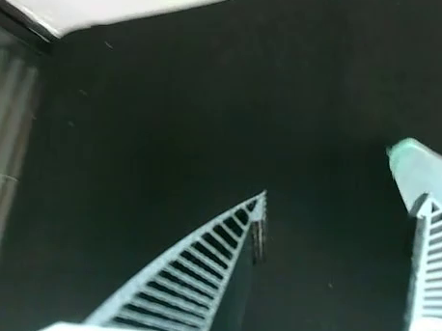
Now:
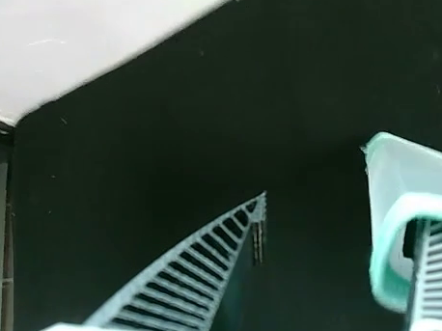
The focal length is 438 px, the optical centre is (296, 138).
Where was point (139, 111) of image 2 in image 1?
[186, 57]
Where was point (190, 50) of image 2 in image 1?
[251, 16]
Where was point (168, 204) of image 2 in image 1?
[191, 148]
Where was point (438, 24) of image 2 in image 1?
out of view
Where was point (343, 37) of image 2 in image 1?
[398, 42]
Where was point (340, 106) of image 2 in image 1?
[378, 102]
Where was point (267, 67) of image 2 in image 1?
[320, 50]
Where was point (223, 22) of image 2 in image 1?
out of view
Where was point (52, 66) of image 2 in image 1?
out of view
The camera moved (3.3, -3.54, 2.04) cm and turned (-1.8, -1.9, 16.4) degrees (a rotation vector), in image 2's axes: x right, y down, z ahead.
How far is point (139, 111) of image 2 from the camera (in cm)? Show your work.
Same point in image 1: (186, 57)
Lens distortion: small
Corrected for the turn = (186, 57) rotated by (1.8, 1.9, -16.4) degrees = (180, 76)
Parallax in x = 180 - 139 = 41 px
Pixels from centre = 180 - 296 = -116 px
Depth = (focal length × move right - pixels from centre × move ahead) / parallax = (438 × 3.3 - (-116) × 2.04) / 41 = (1445.4 - (-236.64)) / 41 = 1682.04 / 41 = 41.0 cm
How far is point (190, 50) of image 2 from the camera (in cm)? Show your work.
Same point in image 1: (251, 16)
Lens distortion: small
Corrected for the turn = (251, 16) rotated by (1.8, 1.9, -16.4) degrees = (230, 18)
Parallax in x = 230 - 190 = 40 px
Pixels from centre = 230 - 296 = -66 px
Depth = (focal length × move right - pixels from centre × move ahead) / parallax = (438 × 3.3 - (-66) × 2.04) / 40 = (1445.4 - (-134.64)) / 40 = 1580.04 / 40 = 39.5 cm
